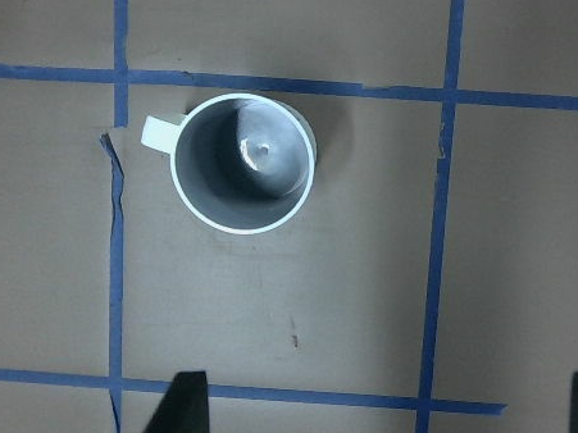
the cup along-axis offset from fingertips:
28.6 centimetres.
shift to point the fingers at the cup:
Left 8.6 centimetres, up 4.2 centimetres.
